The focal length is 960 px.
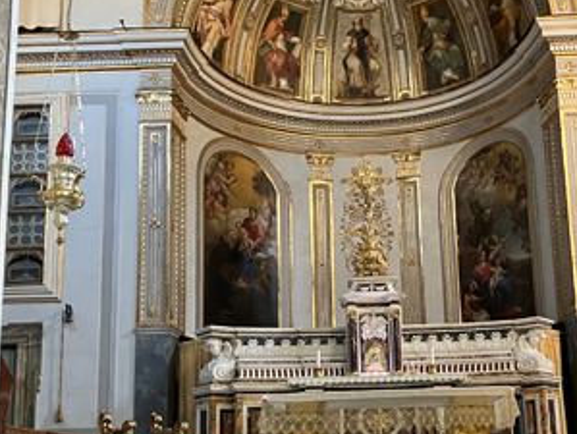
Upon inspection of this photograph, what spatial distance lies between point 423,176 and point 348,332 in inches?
159

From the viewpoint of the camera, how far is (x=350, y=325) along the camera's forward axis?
37.4 feet

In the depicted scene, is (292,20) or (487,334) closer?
(487,334)

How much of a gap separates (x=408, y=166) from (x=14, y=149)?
5.71 metres

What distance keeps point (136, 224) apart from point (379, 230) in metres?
3.47

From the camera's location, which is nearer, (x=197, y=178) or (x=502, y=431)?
(x=502, y=431)

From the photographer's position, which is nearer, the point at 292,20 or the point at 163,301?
the point at 163,301

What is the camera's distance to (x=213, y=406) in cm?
1098

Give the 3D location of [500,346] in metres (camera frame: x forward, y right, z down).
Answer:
(11.32, 2.55, 1.55)

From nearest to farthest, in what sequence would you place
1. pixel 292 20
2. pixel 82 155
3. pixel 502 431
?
pixel 502 431 < pixel 82 155 < pixel 292 20

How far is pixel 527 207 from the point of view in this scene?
13338 mm

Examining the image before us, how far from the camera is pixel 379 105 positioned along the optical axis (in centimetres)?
1496

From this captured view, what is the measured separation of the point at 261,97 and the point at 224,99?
75 cm

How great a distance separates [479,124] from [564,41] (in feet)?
7.27

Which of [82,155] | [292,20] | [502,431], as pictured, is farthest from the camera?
[292,20]

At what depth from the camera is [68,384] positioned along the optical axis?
11.8m

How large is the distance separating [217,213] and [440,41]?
14.5ft

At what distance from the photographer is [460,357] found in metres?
11.3

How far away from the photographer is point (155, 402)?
38.1ft

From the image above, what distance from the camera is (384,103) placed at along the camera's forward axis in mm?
14959

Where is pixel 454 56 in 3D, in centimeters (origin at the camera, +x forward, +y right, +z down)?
(1476, 256, -246)

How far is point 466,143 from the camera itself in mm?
14546

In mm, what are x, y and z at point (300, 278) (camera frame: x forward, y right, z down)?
(14294, 177, 922)
